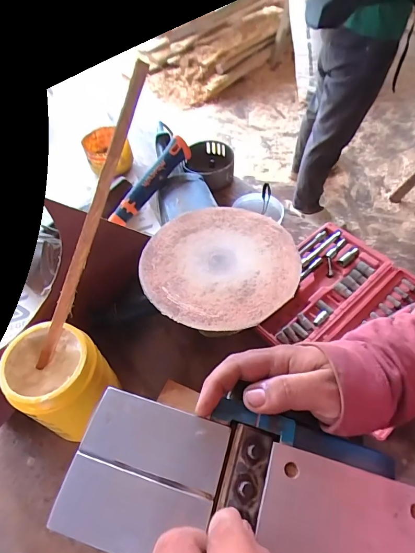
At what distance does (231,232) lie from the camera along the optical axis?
1.432 feet

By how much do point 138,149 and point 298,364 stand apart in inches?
25.47

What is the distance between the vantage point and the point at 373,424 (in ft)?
0.918

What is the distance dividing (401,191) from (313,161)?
51.3 cm

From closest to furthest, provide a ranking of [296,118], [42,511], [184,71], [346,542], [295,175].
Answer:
[346,542]
[42,511]
[295,175]
[296,118]
[184,71]

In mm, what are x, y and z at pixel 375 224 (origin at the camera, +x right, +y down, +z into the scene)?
(767, -237, 1649)

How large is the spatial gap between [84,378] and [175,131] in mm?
2400

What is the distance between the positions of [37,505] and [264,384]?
32.5 cm

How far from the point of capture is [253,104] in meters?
2.326

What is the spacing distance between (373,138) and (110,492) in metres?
2.239

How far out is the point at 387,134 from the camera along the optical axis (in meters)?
2.059

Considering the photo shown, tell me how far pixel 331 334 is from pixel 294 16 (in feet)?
7.959

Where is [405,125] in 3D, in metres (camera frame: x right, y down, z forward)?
(1.147, -0.875, 2.090)

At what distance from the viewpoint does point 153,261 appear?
413mm

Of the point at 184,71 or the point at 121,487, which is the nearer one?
the point at 121,487

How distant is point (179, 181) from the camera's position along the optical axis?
584 millimetres

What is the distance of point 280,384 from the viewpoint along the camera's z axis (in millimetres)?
278

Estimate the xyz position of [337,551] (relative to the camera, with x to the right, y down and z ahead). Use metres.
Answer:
(0.086, 0.183, 0.240)

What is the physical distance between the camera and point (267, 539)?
0.246 m

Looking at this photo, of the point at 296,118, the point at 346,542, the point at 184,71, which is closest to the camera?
the point at 346,542

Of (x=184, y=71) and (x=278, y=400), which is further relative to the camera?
(x=184, y=71)

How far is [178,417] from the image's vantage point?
0.925 ft

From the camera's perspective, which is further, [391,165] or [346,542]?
[391,165]
